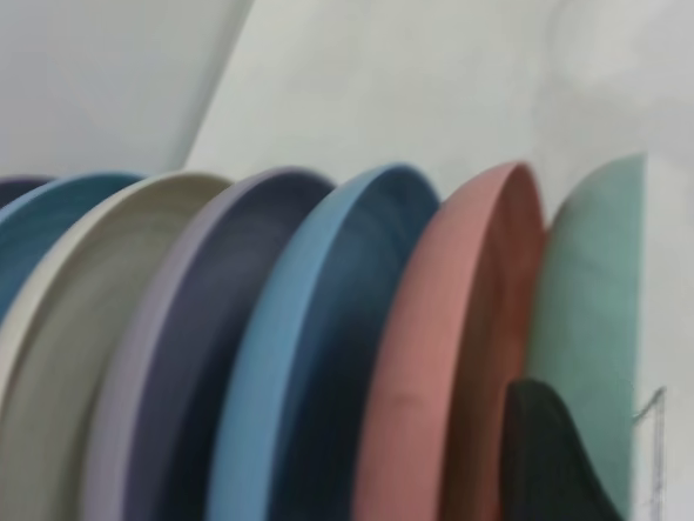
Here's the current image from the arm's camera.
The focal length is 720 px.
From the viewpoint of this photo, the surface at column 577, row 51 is 42.1 cm away.
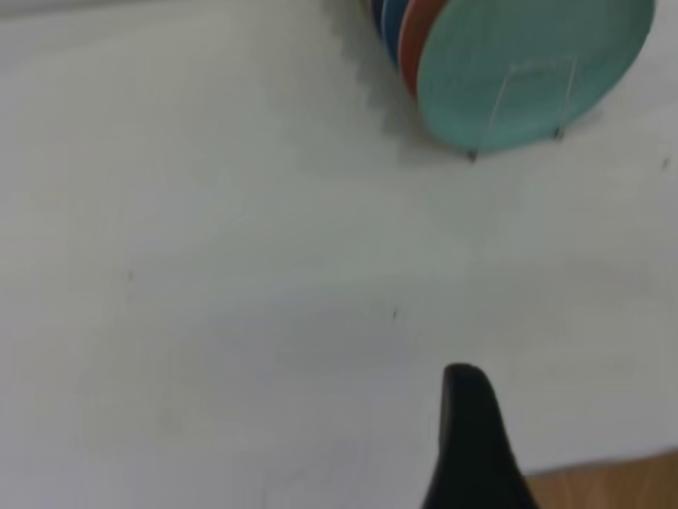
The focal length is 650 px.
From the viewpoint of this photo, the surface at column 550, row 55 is 51.4 cm away.
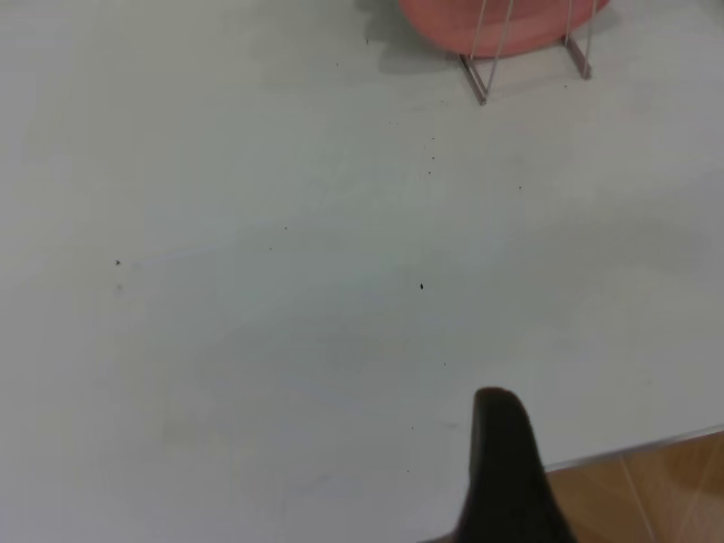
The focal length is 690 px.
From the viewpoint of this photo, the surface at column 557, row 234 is 47.6 cm away.
